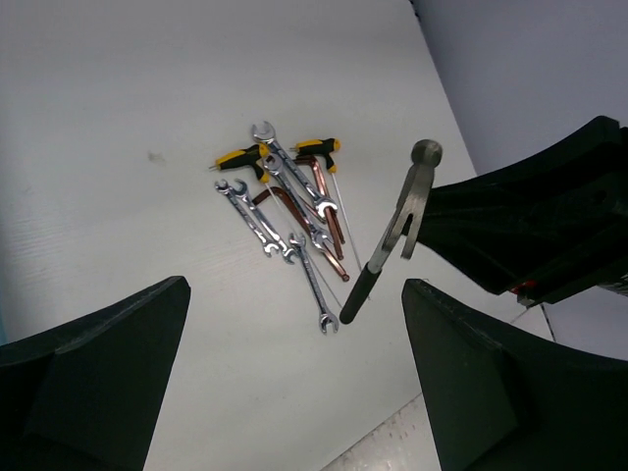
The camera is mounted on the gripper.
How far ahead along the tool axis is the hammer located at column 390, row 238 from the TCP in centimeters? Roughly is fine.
Around 6 cm.
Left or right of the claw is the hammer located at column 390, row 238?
Right.
